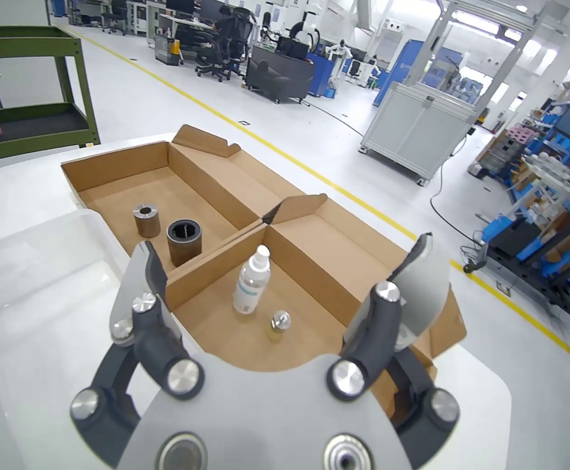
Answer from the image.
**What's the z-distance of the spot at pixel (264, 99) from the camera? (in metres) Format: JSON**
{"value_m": 3.294}

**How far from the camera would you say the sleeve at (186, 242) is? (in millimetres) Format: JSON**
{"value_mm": 317}

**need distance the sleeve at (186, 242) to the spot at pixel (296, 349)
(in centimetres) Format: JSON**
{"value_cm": 22.6}

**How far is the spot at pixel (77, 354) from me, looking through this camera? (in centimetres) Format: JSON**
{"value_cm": 24.8}

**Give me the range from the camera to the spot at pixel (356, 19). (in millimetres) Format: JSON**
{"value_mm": 3721}

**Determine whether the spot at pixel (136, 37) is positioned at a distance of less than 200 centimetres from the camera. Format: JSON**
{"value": false}

